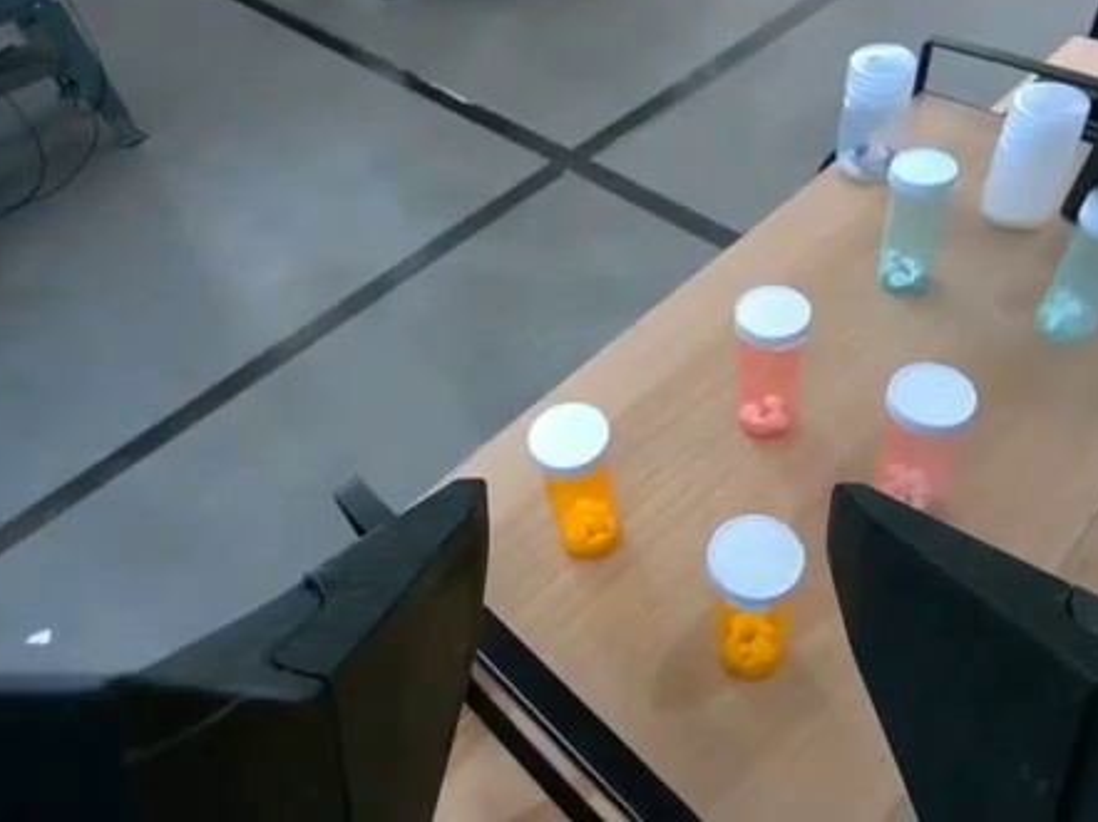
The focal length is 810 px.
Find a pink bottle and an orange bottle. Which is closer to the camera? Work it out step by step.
Pink bottle: at (776, 309), depth ≈ 28.6 cm
Orange bottle: at (753, 550), depth ≈ 22.5 cm
Depths: 22.5 < 28.6
Closer to the camera: orange bottle
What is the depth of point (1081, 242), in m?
0.28
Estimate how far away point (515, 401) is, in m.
1.71
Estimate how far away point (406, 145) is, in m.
2.44
